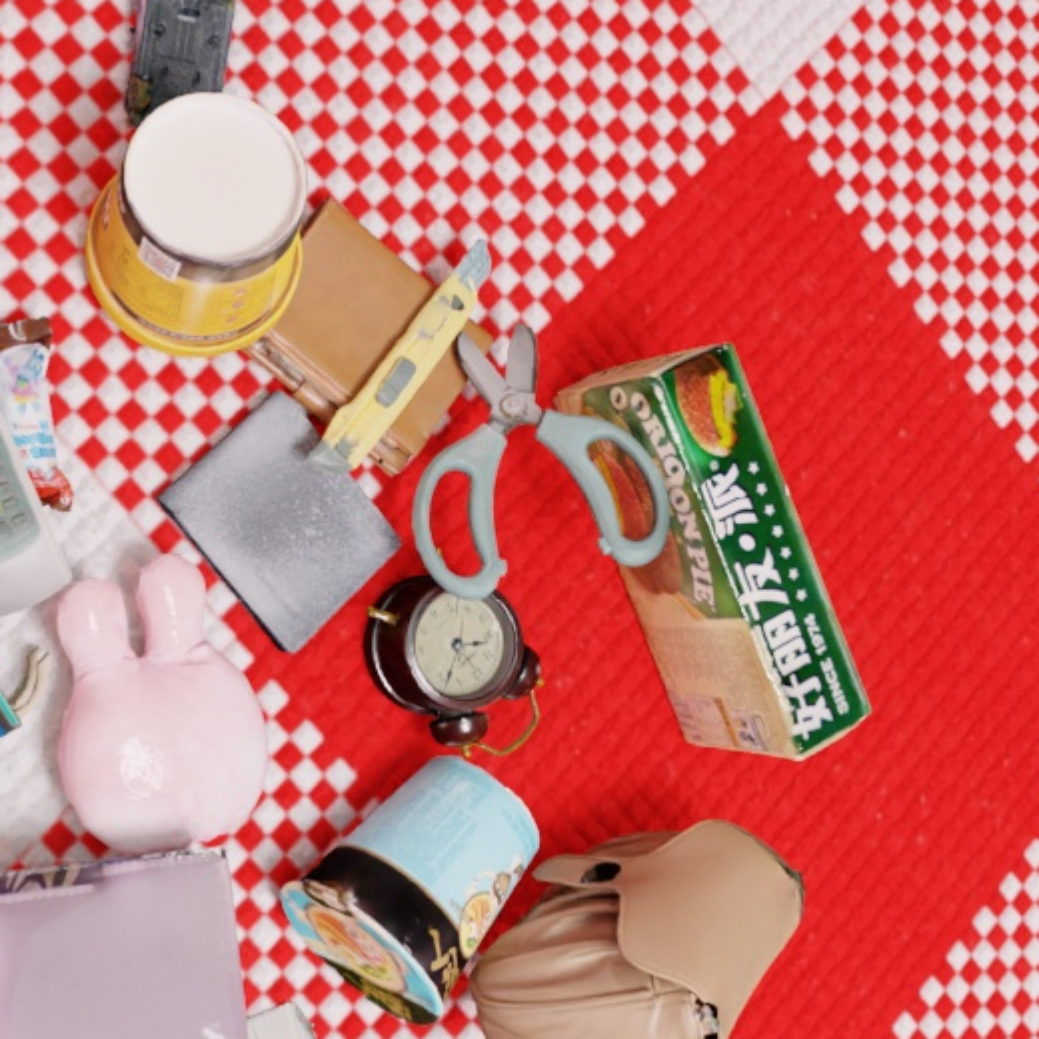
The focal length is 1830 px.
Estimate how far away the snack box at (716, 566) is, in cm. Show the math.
Opposite edges: (645, 359), (798, 761)
Real size across the view ≈ 25.4 cm
Apparent size = √((798 - 645)² + (761 - 359)²) = 430 px
Depth = focal length × real size / apparent size = 1830 × 25.4 / 430 = 108.1 cm
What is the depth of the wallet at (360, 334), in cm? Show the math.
Opposite edges: (302, 239), (464, 378)
Real size across the view ≈ 12.3 cm
Apparent size = √((464 - 302)² + (378 - 239)²) = 213 px
Depth = focal length × real size / apparent size = 1830 × 12.3 / 213 = 105.7 cm
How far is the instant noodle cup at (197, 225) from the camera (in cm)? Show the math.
Opposite edges: (197, 91), (197, 357)
Real size across the view ≈ 13.9 cm
Apparent size = 357 - 91 = 266 px
Depth = focal length × real size / apparent size = 1830 × 13.9 / 266 = 95.6 cm
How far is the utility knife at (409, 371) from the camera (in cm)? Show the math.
Opposite edges: (487, 246), (323, 468)
Real size across the view ≈ 15.7 cm
Apparent size = √((487 - 323)² + (468 - 246)²) = 276 px
Depth = focal length × real size / apparent size = 1830 × 15.7 / 276 = 104.1 cm
